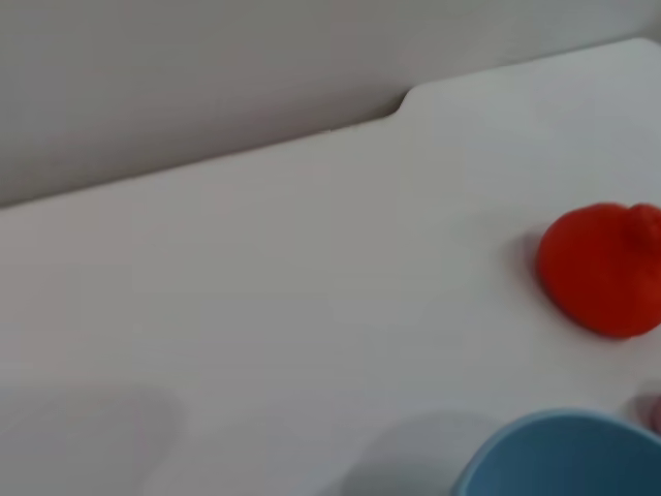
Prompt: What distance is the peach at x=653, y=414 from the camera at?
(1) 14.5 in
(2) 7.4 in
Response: (1)

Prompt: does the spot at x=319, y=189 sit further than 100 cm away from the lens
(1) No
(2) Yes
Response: (1)

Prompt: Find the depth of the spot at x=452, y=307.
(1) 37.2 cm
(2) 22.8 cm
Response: (1)

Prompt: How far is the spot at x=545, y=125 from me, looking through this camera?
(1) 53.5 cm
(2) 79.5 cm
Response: (1)

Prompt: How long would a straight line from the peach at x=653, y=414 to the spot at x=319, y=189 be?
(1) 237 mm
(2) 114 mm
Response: (1)

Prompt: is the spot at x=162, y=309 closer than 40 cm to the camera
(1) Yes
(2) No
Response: (1)

